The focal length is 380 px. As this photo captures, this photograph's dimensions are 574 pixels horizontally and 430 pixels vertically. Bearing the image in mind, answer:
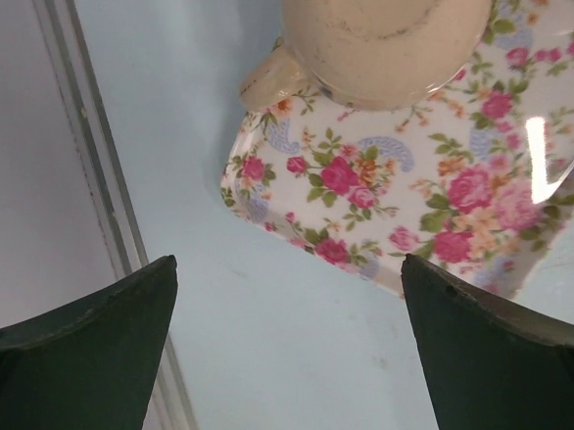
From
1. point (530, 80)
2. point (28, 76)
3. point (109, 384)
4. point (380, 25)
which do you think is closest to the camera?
point (109, 384)

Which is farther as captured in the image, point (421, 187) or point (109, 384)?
point (421, 187)

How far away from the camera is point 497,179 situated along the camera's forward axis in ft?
0.813

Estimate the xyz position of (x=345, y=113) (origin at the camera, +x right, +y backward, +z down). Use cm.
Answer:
(3.9, -25.4, -6.8)

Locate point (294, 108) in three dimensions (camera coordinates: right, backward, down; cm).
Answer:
(0.5, -25.9, -7.2)

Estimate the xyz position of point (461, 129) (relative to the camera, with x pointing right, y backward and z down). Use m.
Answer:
(0.113, -0.244, -0.055)

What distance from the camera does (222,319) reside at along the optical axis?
0.310 m

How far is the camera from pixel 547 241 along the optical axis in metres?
0.241

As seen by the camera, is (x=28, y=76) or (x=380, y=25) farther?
(x=28, y=76)

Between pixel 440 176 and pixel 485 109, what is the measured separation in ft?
0.163

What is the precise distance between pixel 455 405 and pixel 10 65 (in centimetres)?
33.7

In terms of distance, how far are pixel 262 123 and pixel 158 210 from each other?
0.106 meters

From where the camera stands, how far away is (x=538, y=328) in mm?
75

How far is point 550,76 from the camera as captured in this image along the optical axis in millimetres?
228

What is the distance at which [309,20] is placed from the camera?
0.538 ft

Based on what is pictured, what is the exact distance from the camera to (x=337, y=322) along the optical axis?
0.294m

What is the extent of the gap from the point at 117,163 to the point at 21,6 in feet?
0.422

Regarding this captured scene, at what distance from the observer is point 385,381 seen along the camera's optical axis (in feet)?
0.982

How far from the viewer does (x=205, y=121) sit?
272mm

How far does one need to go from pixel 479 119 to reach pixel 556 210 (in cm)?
7.7

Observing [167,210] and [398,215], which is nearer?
[398,215]

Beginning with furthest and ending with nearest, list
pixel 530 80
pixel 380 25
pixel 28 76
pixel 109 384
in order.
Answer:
pixel 28 76 > pixel 530 80 > pixel 380 25 > pixel 109 384

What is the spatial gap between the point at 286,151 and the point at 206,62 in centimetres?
8.1
